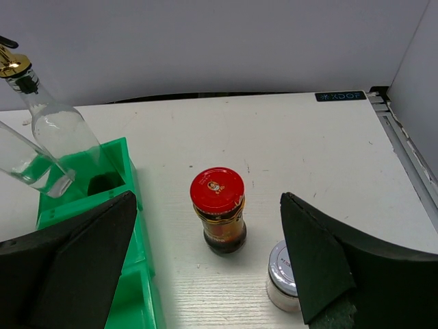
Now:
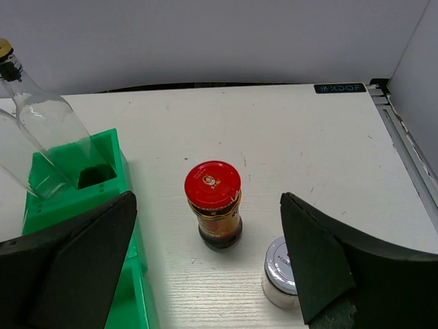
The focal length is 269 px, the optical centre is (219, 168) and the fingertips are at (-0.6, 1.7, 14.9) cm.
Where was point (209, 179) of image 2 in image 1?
[214, 184]
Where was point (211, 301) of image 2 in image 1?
[216, 305]
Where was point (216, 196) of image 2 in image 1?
[221, 201]
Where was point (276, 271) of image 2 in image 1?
[279, 274]
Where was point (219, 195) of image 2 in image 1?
[223, 200]
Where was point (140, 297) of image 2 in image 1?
[148, 301]
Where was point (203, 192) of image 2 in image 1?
[208, 197]
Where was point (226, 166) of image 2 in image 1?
[230, 172]
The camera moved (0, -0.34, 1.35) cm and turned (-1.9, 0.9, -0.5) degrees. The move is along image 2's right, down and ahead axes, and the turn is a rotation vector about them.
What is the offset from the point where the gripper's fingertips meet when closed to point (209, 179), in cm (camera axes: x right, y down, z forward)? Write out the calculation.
Match in image 1: (214, 184)
Lens distortion: small
Without the rotation = (214, 184) rotated by (1.9, -0.9, 0.5) degrees = (210, 175)
Shift in y = 175 - 179 = -4 px, too small to triangulate
Estimated depth ≈ 31.4 cm
Right of the camera = (x - centre x) * depth / focal length = (209 - 219) * 31.4 / 269 = -1.2 cm
Down from the camera = (y - centre y) * depth / focal length = (179 - 168) * 31.4 / 269 = 1.3 cm
From the fingertips = (right, down, depth) - fingertips = (-1.2, 1.3, 31.4) - (-0.6, 1.7, 14.9) = (-0.6, -0.4, 16.5) cm
Between the fingers? no
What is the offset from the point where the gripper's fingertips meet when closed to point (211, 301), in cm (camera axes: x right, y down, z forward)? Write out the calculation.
Match in image 1: (216, 305)
Lens distortion: small
Without the rotation = (216, 305) rotated by (1.9, -0.9, 0.5) degrees = (211, 294)
Shift in y = 294 - 301 = -7 px, too small to triangulate
Estimated depth ≈ 35.8 cm
Right of the camera ≈ -1.1 cm
Down from the camera ≈ 17.9 cm
From the fingertips = (right, down, depth) - fingertips = (-1.1, 17.9, 35.8) - (-0.6, 1.7, 14.9) = (-0.5, 16.2, 20.9) cm
Between the fingers? no
